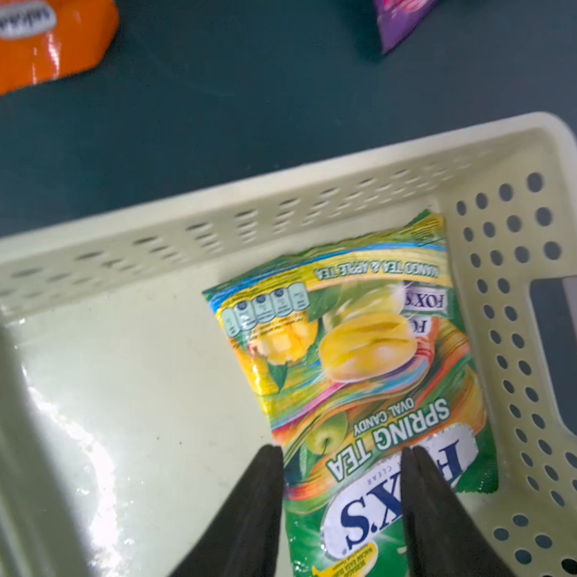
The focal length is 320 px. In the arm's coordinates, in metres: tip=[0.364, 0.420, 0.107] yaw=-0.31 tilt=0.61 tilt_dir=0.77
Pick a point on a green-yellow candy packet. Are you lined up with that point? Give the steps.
Green-yellow candy packet: pixel (354, 350)
Where the gripper would land, going straight down: (298, 403)
Offset right in the picture ~ 0.028 m
Offset up in the picture ~ 0.023 m
Picture right, in the arm's axes = (cos(yaw), sin(yaw)) = (cos(-0.31), sin(-0.31)) = (0.952, -0.305)
Picture up, in the arm's axes = (-sin(yaw), cos(yaw)) = (0.305, 0.952)
Move = offset right * picture right + offset up * picture up = 0.028 * (0.952, -0.305) + 0.023 * (0.305, 0.952) = (0.034, 0.013) m
New position = tip + move = (0.364, 0.420) + (0.034, 0.013) = (0.398, 0.433) m
Distance to move = sqrt(0.034**2 + 0.013**2) = 0.036 m
Lined up (within 0.02 m)? 0.036 >= 0.02, so no
